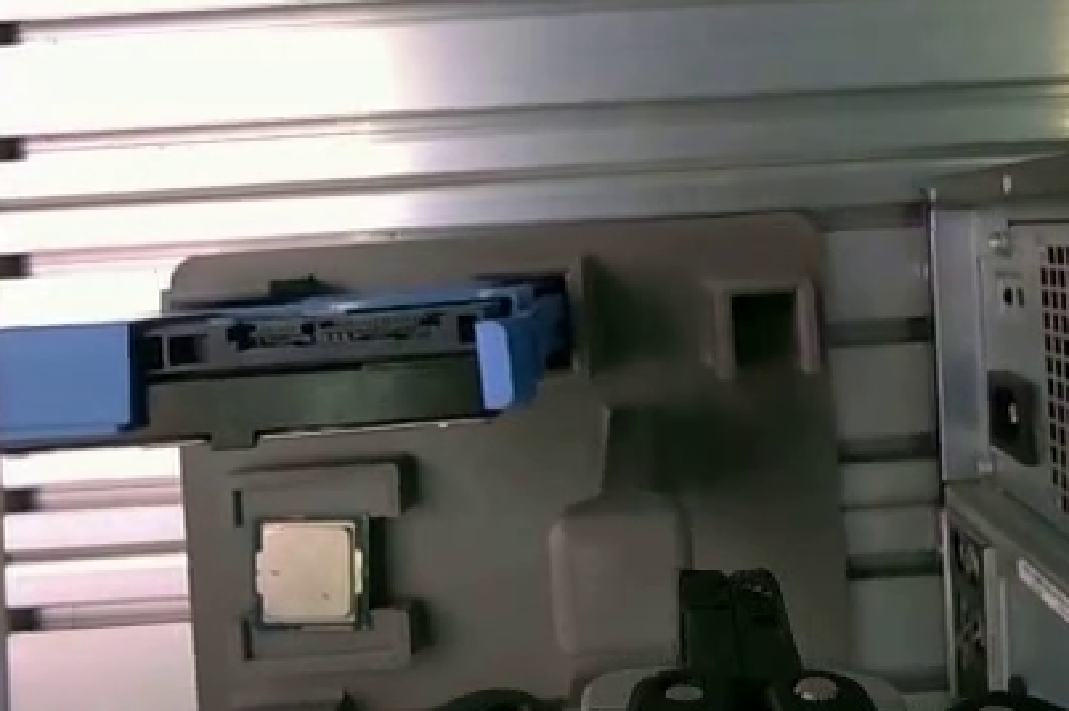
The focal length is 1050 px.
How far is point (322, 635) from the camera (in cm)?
33.5
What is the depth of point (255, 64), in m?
0.359
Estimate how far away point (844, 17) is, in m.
0.363
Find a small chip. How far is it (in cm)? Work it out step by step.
Position in the image: (309, 561)
Edge pixels: (255, 574), (362, 574)
Apparent size = 362 - 255 = 107 px
Physical size ≈ 3.4 cm
Distance = focal length * physical size / apparent size = 1050 * 3.4 / 107 = 33.4 cm
